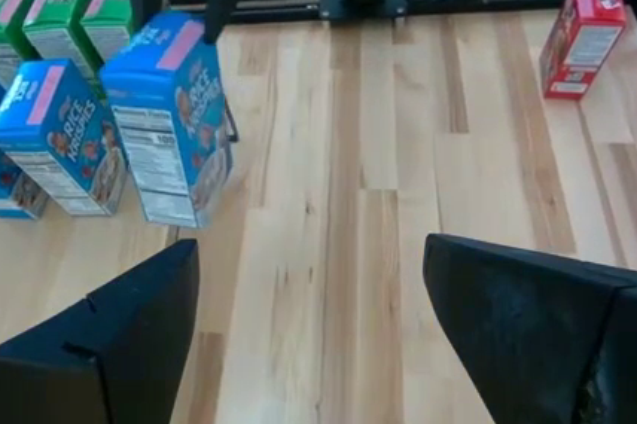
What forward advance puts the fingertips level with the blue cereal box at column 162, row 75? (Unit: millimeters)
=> Around 159 millimeters.
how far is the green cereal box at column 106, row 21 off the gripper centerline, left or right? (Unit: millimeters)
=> Left: 136 millimeters.
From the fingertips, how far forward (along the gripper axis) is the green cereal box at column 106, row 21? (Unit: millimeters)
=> Around 300 millimeters.
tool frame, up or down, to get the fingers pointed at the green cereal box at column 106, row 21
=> Up.
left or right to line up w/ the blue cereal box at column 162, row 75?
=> Left.
